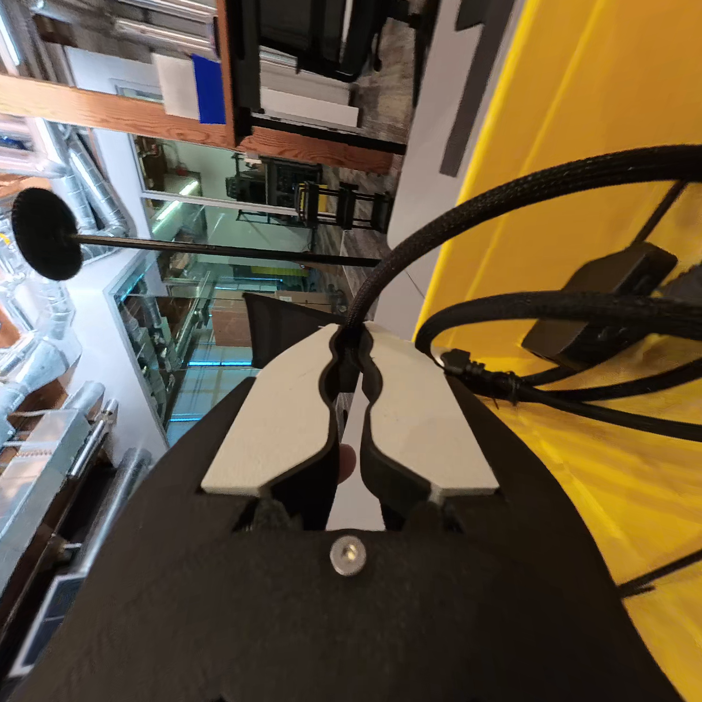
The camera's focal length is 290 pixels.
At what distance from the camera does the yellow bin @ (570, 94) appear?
12.6cm
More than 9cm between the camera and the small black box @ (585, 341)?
yes
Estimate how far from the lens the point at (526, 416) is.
17.8cm
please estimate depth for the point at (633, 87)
12.6cm
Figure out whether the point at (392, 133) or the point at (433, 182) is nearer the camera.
the point at (433, 182)
